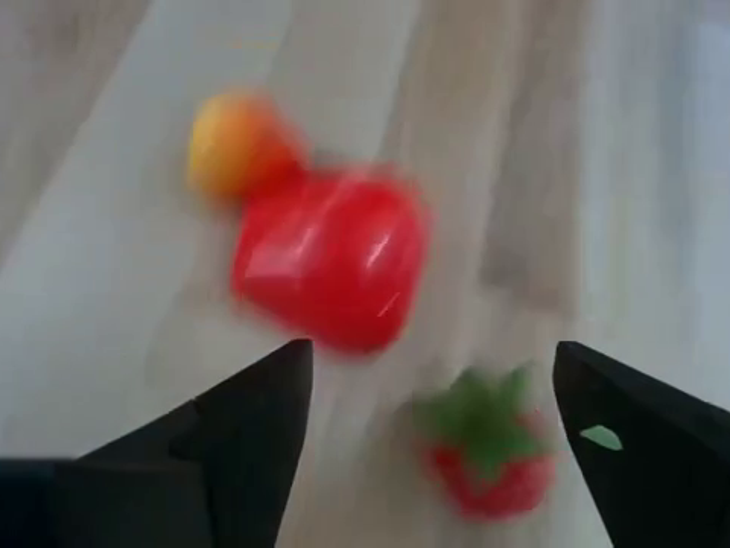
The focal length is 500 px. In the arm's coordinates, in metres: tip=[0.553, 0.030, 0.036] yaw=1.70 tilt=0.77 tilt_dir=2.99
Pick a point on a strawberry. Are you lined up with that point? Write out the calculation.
Strawberry: pixel (487, 446)
Spot straight below the gripper: (387, 389)
Error right in the image ≈ 0.023 m
Error up in the image ≈ -0.016 m
Image right, in the arm's axes = (cos(yaw), sin(yaw)) = (cos(1.70), sin(1.70)) = (-0.129, 0.992)
Image up, in the arm's axes = (-sin(yaw), cos(yaw)) = (-0.992, -0.129)
Move = error right × image right + error up × image up = 0.023 × (-0.129, 0.992) + (-0.016) × (-0.992, -0.129) = (0.013, 0.025) m
New position = tip + move = (0.553, 0.030) + (0.013, 0.025) = (0.566, 0.055) m
Length of the move = √(0.013² + 0.025²) = 0.028 m
Lined up (within 0.02 m)? 0.028 ≥ 0.02, so no
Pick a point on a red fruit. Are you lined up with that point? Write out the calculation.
Red fruit: pixel (327, 261)
Spot straight below the gripper: (387, 389)
Error right in the image ≈ -0.022 m
Error up in the image ≈ 0.029 m
Image right, in the arm's axes = (cos(yaw), sin(yaw)) = (cos(1.70), sin(1.70)) = (-0.129, 0.992)
Image up, in the arm's axes = (-sin(yaw), cos(yaw)) = (-0.992, -0.129)
Move = error right × image right + error up × image up = -0.022 × (-0.129, 0.992) + 0.029 × (-0.992, -0.129) = (-0.026, -0.026) m
New position = tip + move = (0.553, 0.030) + (-0.026, -0.026) = (0.527, 0.004) m
Length of the move = √((-0.026)² + (-0.026)²) = 0.037 m
Lined up (within 0.02 m)? 0.037 ≥ 0.02, so no
